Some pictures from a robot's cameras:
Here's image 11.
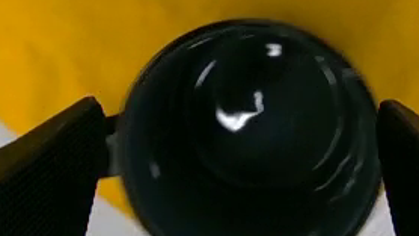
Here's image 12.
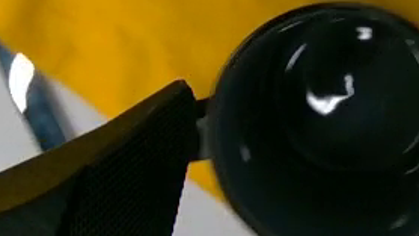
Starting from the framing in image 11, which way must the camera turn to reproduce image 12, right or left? left
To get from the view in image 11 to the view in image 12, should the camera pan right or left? left
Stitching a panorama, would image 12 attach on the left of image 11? yes
